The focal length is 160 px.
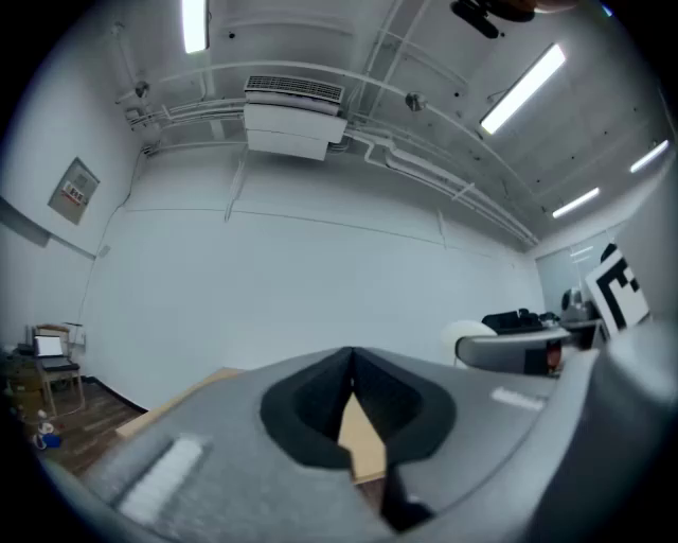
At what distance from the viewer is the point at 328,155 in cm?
178.7

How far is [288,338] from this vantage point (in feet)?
3.676

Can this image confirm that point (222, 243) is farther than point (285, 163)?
No

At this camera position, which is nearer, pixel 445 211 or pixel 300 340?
pixel 300 340

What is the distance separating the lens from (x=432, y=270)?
1.673 metres

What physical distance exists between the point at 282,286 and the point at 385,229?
116.8cm

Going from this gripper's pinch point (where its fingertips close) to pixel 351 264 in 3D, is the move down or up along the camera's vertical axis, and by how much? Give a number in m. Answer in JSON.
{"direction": "up", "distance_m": 0.103}

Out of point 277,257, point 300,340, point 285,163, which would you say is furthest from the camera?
point 285,163

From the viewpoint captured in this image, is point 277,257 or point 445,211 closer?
point 277,257

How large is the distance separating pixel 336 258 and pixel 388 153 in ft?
3.852

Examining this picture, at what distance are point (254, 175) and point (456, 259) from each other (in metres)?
2.625

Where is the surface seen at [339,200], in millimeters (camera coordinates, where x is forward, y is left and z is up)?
(1606, 27, 730)

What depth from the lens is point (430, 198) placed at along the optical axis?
6.826ft

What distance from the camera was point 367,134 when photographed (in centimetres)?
121.5

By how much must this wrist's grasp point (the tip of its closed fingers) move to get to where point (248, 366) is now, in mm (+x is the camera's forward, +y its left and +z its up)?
(867, 699, -658)

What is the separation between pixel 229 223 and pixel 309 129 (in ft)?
3.606

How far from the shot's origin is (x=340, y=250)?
1435mm

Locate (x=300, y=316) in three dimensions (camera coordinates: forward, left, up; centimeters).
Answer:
(119.0, 32.3, -36.1)

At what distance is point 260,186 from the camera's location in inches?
55.86

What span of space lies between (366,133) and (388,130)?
27.7 centimetres

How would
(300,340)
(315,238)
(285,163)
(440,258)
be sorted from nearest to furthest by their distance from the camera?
(300,340)
(315,238)
(285,163)
(440,258)

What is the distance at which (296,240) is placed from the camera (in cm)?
135.2

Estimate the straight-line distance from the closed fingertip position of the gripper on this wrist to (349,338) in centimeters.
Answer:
123.6

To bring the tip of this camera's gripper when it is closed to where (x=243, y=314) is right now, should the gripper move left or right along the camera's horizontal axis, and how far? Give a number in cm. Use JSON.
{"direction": "left", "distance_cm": 75.6}

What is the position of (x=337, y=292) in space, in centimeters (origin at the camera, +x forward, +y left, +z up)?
(132.3, 3.9, -18.4)

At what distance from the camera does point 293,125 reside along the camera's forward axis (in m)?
1.085

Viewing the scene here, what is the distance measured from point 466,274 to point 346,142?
2.166m
